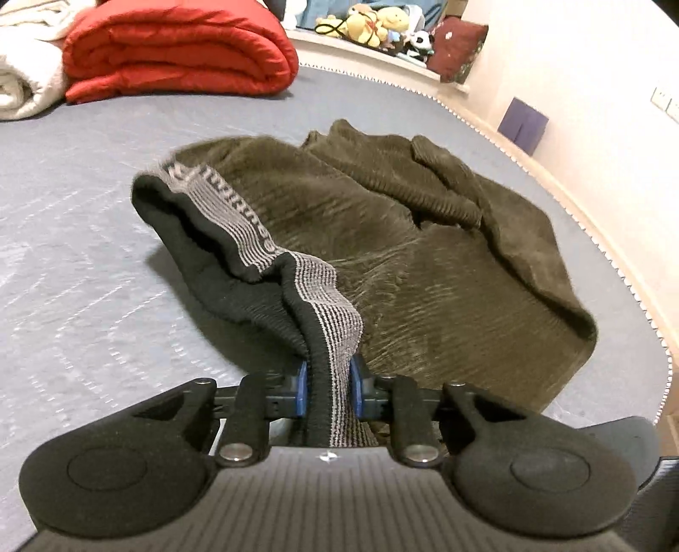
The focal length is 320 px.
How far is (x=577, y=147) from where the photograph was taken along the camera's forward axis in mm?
1012

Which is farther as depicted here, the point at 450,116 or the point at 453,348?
the point at 450,116

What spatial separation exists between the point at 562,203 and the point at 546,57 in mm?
963

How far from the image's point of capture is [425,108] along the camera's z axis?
109.0cm

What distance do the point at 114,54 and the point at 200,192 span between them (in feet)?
2.05

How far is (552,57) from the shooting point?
97.2cm

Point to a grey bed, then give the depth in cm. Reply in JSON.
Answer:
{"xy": [85, 263], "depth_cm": 23.5}

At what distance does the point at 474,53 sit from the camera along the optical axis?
1.11 meters

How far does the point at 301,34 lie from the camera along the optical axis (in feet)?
3.16

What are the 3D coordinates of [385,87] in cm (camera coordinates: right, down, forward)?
(23.5, -84.9, 115.8)

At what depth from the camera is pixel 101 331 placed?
0.20 metres

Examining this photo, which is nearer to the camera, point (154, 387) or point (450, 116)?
point (154, 387)

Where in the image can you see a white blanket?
[25, 71]

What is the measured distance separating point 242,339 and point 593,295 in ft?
2.12

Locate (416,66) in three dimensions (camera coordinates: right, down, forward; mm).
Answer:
(405, -1034, 1196)

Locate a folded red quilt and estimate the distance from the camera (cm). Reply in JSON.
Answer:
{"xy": [178, 51], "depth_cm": 49.1}

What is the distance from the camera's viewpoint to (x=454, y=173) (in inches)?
18.29

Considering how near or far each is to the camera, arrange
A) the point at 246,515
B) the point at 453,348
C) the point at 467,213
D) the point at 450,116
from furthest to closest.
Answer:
the point at 450,116
the point at 467,213
the point at 453,348
the point at 246,515

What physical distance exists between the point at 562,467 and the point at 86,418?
0.25 meters

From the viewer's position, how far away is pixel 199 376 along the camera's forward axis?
0.21 meters
